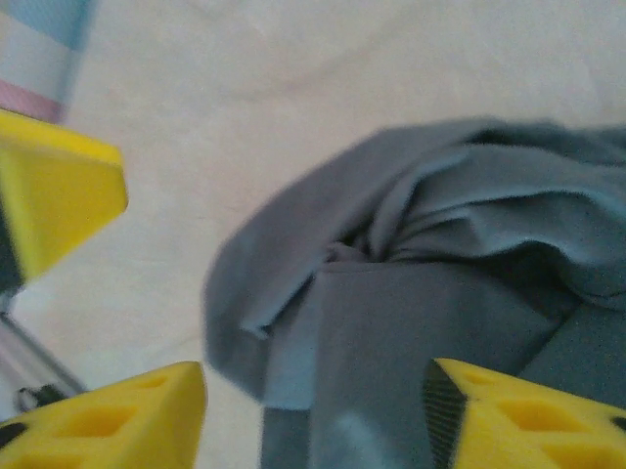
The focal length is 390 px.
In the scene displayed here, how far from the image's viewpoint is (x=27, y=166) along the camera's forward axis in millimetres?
90

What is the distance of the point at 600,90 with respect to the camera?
0.217 m

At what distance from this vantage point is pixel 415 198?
0.171m

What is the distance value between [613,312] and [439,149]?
95 mm

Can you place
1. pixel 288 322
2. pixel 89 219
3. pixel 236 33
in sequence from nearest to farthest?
pixel 89 219 < pixel 288 322 < pixel 236 33

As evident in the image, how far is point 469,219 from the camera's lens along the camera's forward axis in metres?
0.155

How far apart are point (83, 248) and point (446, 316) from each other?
466mm

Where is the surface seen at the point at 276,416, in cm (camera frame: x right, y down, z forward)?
(-2.3, 13.1, 27.6)

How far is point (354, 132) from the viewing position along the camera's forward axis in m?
0.297

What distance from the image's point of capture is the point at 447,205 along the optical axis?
0.523ft

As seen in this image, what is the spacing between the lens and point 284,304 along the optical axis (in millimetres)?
254

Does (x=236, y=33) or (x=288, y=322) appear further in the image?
(x=236, y=33)

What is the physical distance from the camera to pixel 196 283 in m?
0.363

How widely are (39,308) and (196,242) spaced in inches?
12.22

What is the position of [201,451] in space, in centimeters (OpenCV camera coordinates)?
(-9.2, 18.7, 33.0)

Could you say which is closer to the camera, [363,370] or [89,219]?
[89,219]

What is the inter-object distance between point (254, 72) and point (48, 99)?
1.380 ft

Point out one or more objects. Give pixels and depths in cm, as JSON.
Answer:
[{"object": "bunched cloth", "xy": [430, 293], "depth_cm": 16.9}]
